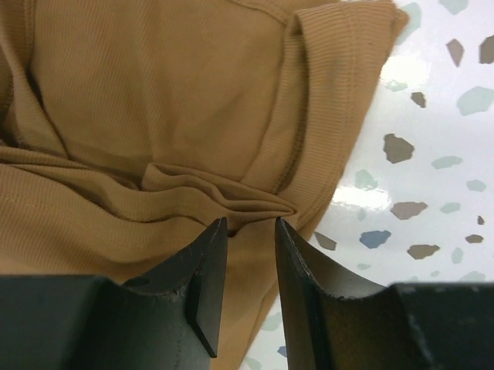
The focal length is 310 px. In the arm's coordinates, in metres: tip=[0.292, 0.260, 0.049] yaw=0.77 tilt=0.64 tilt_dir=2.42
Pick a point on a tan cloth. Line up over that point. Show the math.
Tan cloth: pixel (158, 117)
Spot straight below the gripper: (252, 216)
Gap right in the picture ≈ -0.051 m
Gap up in the picture ≈ 0.052 m
Picture right, in the arm's axes = (cos(yaw), sin(yaw)) = (cos(0.77), sin(0.77)) = (0.718, 0.696)
Picture up, in the arm's axes = (-sin(yaw), cos(yaw)) = (-0.696, 0.718)
Move = gap right × picture right + gap up × picture up = -0.051 × (0.718, 0.696) + 0.052 × (-0.696, 0.718) = (-0.073, 0.002) m
New position = tip + move = (0.292, 0.260) + (-0.073, 0.002) = (0.219, 0.262) m
Length of the move = √((-0.073)² + 0.002²) = 0.073 m
Lined up to begin with (within 0.02 m)? 0.073 ≥ 0.02, so no
